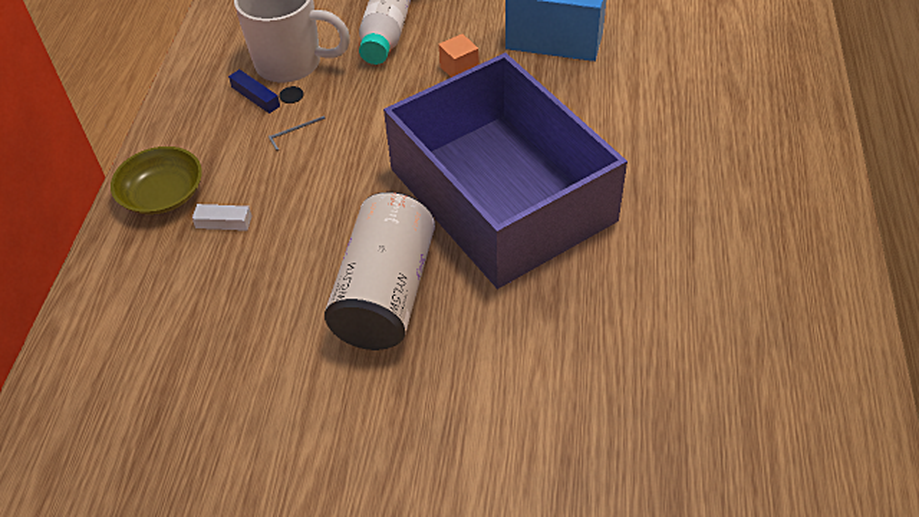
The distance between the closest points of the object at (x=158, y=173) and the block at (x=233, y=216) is 9mm.
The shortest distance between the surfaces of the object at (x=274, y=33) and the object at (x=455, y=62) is 91mm.
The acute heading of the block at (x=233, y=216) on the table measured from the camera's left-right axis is 5 degrees.
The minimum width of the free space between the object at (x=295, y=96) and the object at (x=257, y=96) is 6mm.
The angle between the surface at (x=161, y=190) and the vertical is 90 degrees.
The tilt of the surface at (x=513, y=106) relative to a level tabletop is 90 degrees.
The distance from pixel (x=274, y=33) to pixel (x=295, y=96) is 68mm.
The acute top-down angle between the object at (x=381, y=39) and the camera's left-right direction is 81 degrees.
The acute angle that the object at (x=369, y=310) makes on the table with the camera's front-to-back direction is 13 degrees.
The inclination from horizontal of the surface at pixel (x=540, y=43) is 90 degrees.
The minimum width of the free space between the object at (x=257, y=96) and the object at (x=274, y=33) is 16mm.
